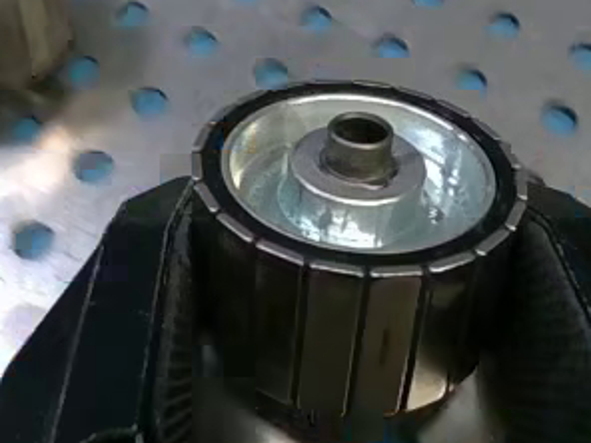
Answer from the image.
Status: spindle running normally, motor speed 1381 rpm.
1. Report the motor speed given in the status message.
The motor speed is 1381 rpm.
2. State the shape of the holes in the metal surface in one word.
Round
3. Give me the depth of the point at pixel x=356, y=242. Roughly is fine.
about 83 millimeters
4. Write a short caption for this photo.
A gripper with black fingers holds a cylindrical metal part above a perforated metal surface.
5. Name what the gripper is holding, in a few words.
A cylindrical metal part
